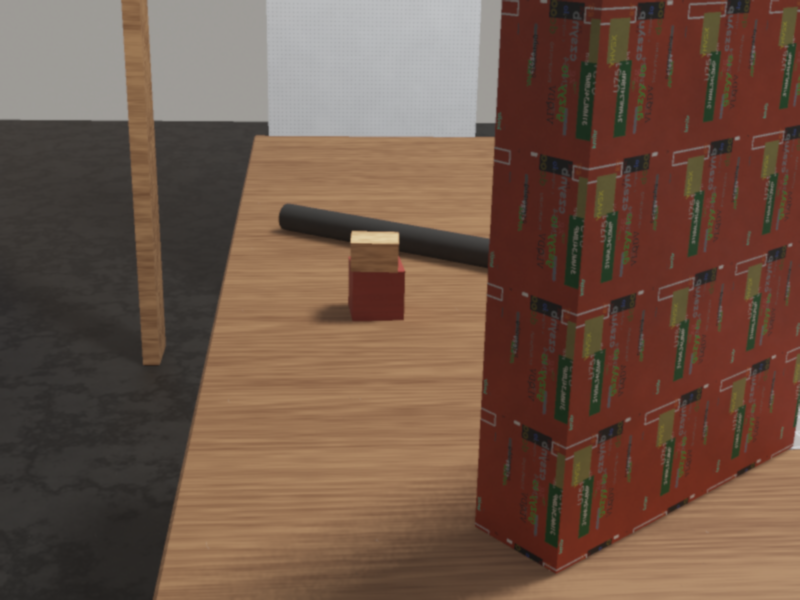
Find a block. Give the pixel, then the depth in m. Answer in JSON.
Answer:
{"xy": [374, 251], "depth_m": 0.772}

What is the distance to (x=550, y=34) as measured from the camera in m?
0.427

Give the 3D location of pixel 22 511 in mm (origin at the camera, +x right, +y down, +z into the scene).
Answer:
(-614, 344, 1772)

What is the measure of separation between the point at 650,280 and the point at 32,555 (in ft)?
4.624

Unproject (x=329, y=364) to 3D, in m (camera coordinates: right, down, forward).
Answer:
(-0.046, 0.042, 0.712)

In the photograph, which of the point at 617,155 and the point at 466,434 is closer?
the point at 617,155

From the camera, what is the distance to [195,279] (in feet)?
9.553

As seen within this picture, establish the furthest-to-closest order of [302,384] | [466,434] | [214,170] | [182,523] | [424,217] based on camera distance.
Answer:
[214,170] → [424,217] → [302,384] → [466,434] → [182,523]

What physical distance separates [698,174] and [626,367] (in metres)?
0.090

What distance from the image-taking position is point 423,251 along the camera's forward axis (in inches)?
36.61

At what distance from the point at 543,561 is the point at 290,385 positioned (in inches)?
9.40

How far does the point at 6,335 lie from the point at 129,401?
500 millimetres

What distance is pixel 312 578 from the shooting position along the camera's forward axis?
1.582 ft

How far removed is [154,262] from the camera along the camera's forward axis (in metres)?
2.279

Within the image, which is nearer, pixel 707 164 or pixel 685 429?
pixel 707 164

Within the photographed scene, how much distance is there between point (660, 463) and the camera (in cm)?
52.2

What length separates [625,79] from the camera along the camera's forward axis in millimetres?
427

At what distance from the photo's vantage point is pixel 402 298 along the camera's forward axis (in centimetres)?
78.7
